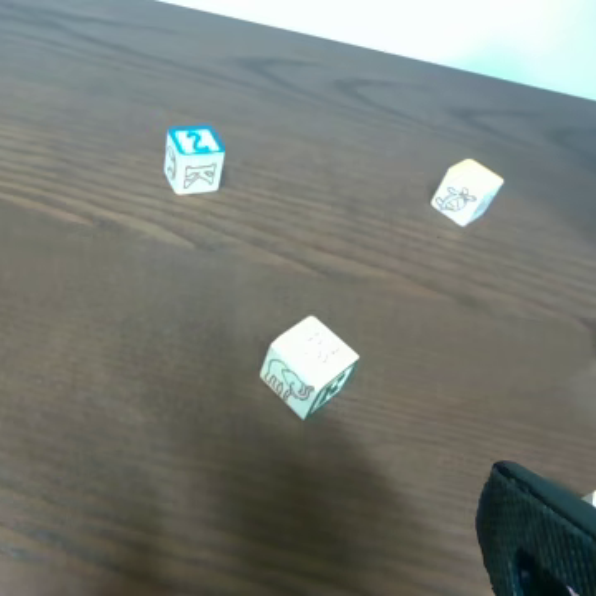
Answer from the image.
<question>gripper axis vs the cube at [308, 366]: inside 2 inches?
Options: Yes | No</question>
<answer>No</answer>
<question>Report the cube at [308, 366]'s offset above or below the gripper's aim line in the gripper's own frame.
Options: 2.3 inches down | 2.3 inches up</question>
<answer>2.3 inches down</answer>
